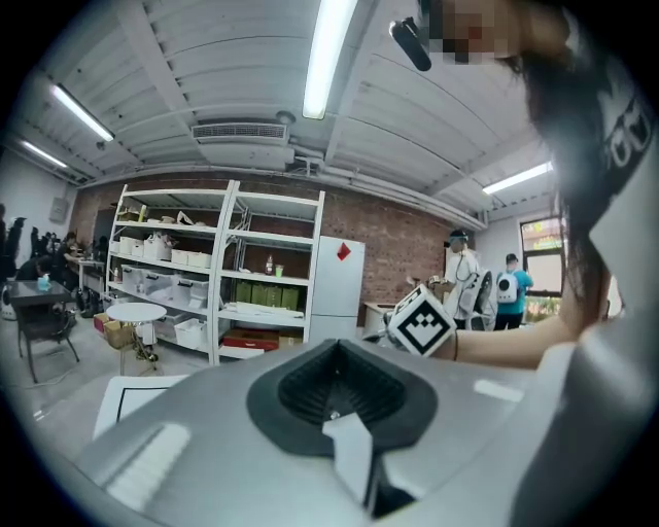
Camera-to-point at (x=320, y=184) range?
Approx. 2.33 m
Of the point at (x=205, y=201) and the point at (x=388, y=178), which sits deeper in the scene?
The point at (x=388, y=178)
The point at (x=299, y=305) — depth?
Approx. 1.83 m
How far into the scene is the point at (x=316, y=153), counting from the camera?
Approx. 1.85 m
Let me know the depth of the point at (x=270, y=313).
Approx. 1.55 m
